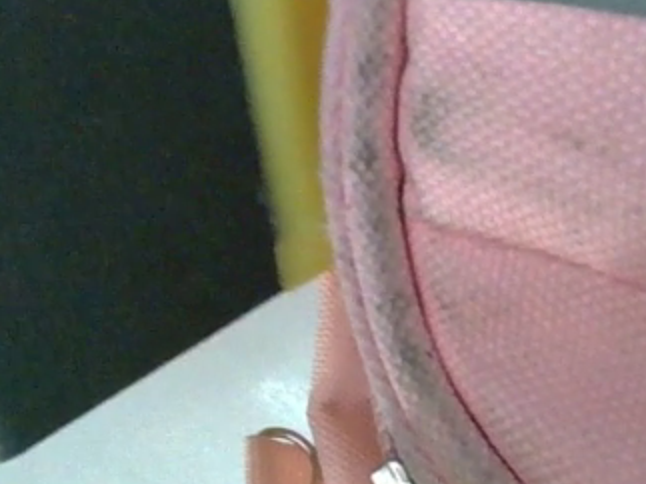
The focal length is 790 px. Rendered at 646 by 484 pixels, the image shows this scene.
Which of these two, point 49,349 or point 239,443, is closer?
point 49,349

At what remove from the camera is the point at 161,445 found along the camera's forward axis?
20.5cm

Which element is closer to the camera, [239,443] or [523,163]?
[523,163]

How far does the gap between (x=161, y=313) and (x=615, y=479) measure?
0.144 feet

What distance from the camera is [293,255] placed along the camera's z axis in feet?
0.26

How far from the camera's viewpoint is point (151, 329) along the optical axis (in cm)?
7.7

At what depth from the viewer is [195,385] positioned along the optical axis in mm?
198

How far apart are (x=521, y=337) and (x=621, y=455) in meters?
0.01

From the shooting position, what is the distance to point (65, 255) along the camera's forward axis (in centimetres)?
7.3

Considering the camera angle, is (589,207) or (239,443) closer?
(589,207)

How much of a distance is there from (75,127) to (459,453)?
4.3 cm

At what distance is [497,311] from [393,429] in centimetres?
1.5

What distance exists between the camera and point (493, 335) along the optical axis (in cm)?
6.5

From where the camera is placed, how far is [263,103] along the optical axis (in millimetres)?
74

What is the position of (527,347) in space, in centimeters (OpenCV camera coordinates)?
(1.7, 0.9, 6.3)

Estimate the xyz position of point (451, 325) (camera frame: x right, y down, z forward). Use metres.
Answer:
(0.011, 0.007, 0.067)

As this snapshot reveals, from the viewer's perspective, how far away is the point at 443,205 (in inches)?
2.58

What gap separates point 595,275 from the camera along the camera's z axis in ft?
0.20

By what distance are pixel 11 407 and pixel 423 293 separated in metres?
0.04

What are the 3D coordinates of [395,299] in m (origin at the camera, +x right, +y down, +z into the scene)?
(0.006, 0.005, 0.068)

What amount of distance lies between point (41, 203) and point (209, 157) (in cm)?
1.5
